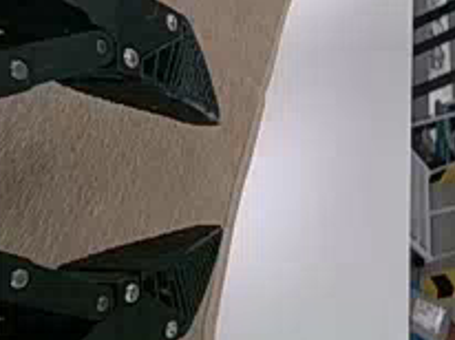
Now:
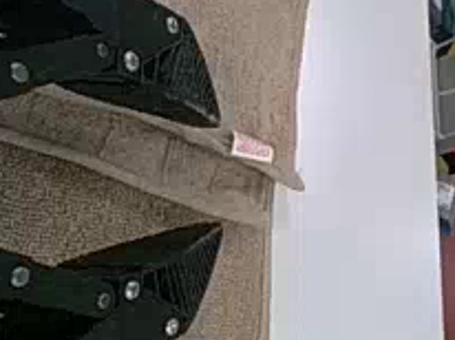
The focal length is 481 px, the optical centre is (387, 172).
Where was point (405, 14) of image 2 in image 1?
[390, 87]
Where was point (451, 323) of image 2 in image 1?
out of view
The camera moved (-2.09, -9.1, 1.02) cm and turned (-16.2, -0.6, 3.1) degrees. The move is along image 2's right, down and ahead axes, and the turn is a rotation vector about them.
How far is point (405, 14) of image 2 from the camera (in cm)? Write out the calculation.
In image 1: (390, 87)
Lens distortion: small
Corrected for the turn = (390, 87) rotated by (16.2, 0.6, -3.1) degrees = (387, -65)
Parallax in y = -65 - 14 = -79 px
Pixels from centre = -65 - 172 = -237 px
Depth = (focal length · move down - pixels from centre · move ahead) / parallax = (481 · (-9.1) - (-237) · 1.02) / (-79) = (-4377.1 - (-241.74)) / (-79) = -4135.36 / (-79) = 52.3 cm
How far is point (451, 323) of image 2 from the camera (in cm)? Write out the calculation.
In image 1: out of view, so can't triangulate
Estimated depth ≈ 237.8 cm
